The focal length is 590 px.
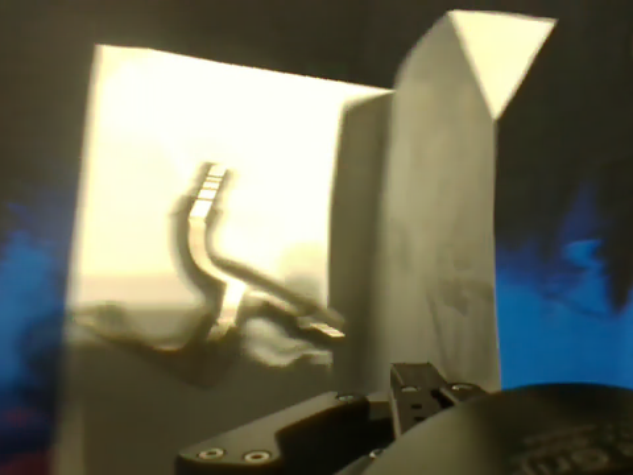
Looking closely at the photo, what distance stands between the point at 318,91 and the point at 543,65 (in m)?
0.146

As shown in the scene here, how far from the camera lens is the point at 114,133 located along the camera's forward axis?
0.275 m

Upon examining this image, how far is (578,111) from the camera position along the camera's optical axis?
14.44 inches

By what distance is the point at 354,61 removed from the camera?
1.035ft

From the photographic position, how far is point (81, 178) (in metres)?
0.271

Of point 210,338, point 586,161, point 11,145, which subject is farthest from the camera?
point 586,161

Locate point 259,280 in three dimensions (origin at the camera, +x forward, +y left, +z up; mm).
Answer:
(299, 29, -22)

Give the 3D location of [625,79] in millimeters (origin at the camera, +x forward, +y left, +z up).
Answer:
(379, -195, 99)

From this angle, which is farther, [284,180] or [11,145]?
[284,180]

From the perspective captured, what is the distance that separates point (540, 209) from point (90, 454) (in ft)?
0.911

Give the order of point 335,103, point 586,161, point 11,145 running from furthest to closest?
point 586,161 > point 335,103 > point 11,145

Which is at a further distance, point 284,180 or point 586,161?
point 586,161

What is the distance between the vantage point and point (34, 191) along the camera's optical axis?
0.264m

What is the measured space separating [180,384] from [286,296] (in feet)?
0.220

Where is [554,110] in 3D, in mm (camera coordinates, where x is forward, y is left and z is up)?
(360, -143, 76)

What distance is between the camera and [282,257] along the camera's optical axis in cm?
30.3

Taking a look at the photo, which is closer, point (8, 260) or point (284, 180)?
point (8, 260)

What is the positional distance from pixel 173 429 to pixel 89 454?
0.126ft

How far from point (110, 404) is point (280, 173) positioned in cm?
13.7

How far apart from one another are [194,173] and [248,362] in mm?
97

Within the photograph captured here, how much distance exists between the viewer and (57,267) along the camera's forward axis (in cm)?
26.8

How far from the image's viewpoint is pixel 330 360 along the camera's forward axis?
31.3 centimetres

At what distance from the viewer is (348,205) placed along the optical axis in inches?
12.42
